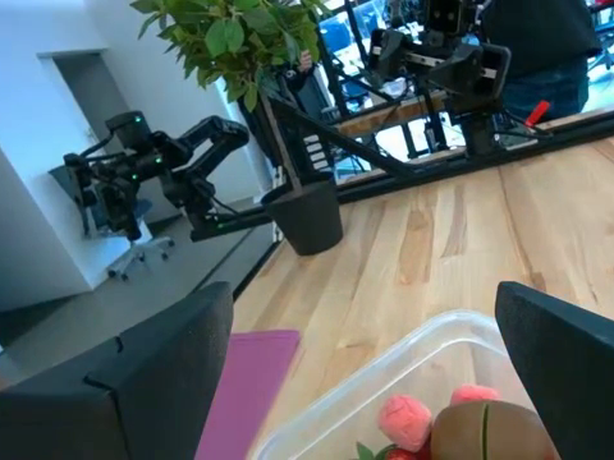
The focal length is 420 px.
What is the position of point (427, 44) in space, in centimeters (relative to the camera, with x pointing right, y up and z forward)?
(16.0, 24.6, 53.7)

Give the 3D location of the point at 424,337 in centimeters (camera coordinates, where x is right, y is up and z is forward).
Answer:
(7.8, -7.2, 27.2)

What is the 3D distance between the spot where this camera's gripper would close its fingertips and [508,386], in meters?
0.230

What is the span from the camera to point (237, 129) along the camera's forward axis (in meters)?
0.832

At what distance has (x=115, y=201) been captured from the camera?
0.911 metres

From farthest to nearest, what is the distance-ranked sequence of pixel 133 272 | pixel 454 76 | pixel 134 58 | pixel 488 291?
pixel 134 58
pixel 133 272
pixel 454 76
pixel 488 291

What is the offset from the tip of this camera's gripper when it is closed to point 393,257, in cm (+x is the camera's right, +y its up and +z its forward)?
(9.3, -1.7, 42.2)

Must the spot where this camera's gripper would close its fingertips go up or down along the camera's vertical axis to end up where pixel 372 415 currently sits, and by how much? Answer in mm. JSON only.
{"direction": "down", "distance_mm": 101}

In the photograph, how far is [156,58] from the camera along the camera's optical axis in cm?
426.4

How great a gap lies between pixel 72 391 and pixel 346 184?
0.780 m

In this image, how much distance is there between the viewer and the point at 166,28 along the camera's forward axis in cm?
55.1

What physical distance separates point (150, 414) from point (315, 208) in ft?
1.804

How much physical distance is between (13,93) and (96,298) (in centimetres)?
177.1

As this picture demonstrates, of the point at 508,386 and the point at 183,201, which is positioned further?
the point at 183,201

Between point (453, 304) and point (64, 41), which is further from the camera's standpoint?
point (64, 41)

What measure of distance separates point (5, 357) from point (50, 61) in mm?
2534

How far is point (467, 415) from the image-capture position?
21.6cm

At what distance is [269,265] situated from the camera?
662 mm

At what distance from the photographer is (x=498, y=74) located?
48.6cm

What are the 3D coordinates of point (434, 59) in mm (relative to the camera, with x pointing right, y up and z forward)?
(167, 223, 532)

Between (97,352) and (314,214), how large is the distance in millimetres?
548

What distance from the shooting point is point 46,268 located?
3.620 metres

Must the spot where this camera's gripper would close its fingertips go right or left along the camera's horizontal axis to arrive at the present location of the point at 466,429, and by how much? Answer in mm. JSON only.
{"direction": "right", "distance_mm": 63}

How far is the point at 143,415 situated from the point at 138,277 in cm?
394.2

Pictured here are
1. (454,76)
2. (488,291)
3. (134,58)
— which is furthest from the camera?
(134,58)

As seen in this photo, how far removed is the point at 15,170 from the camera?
3.367 meters

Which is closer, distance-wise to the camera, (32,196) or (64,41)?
(32,196)
